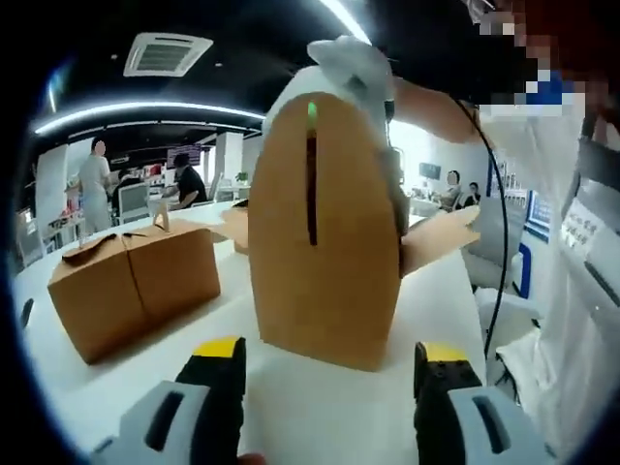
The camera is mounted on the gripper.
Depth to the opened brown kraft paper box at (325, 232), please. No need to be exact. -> About 11 cm.
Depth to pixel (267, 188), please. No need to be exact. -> About 11 cm.
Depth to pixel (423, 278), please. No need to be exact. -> About 27 cm.
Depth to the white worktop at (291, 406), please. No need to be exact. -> About 10 cm.
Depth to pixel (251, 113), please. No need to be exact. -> About 366 cm.
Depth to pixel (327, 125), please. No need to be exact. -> About 9 cm.
